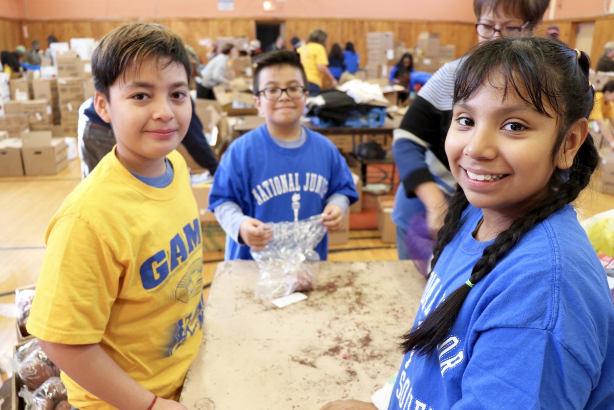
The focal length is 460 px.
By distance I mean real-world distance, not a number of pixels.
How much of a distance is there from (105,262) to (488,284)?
74 cm

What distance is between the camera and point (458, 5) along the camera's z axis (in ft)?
44.7

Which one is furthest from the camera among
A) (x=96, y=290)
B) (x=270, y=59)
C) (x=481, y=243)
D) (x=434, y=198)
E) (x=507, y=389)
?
(x=270, y=59)

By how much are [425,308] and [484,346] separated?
0.92 ft

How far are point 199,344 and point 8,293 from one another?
102 inches

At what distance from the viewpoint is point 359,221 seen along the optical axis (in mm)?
4609

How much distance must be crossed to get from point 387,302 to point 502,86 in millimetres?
984

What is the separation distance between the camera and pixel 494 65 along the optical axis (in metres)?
0.69

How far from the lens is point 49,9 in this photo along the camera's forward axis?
12578 millimetres

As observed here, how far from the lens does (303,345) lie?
1.29 meters

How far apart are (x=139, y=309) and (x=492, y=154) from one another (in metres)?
0.83

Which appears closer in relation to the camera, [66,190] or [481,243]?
[481,243]

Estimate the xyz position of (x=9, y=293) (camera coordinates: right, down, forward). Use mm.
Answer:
(-2059, 614, 3150)

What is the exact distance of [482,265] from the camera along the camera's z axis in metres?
0.69

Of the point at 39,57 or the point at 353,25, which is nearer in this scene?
the point at 39,57

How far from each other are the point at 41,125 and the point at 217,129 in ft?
13.2

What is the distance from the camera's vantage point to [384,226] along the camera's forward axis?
4.18 m

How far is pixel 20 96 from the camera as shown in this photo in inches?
292

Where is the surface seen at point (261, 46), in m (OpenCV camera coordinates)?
(-1.39, -4.78, 13.80)

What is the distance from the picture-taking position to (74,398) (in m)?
1.06

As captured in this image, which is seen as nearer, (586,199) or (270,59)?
(586,199)

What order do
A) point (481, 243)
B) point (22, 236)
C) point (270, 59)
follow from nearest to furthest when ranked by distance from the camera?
point (481, 243)
point (270, 59)
point (22, 236)

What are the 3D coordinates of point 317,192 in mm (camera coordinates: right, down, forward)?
(46, -55, 1991)
